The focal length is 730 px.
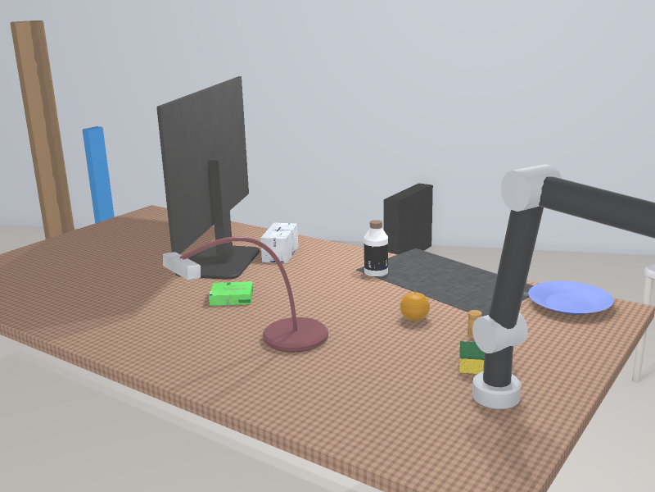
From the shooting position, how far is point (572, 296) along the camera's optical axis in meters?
1.63

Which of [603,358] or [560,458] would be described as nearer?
[560,458]

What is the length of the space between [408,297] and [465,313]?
0.462ft

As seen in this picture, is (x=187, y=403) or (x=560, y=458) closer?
(x=560, y=458)

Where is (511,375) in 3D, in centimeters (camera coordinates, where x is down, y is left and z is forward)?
(21.7, -31.0, 122.4)

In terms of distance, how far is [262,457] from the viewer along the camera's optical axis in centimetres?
238.8

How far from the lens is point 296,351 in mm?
1419

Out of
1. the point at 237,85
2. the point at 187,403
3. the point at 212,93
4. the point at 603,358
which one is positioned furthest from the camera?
the point at 237,85

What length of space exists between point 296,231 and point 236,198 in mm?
194

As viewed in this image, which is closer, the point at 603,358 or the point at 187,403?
the point at 187,403

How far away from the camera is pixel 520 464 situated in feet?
3.52

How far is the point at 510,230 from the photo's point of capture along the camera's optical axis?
110.2cm

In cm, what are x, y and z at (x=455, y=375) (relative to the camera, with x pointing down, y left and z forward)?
(23.5, -23.4, 132.4)

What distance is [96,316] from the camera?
1.61 meters

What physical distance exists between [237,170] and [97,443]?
1.14 m

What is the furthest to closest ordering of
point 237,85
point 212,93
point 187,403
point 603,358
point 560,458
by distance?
point 237,85 > point 212,93 > point 603,358 > point 187,403 > point 560,458

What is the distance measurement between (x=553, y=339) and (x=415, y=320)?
27.8cm

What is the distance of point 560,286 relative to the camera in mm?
1663

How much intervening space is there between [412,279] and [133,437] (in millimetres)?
1296

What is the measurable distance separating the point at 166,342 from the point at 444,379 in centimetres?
56.7

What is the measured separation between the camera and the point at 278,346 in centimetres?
142.2

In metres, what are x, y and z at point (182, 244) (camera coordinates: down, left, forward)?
(-0.003, 0.329, 1.655)

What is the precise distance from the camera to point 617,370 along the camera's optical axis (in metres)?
1.35
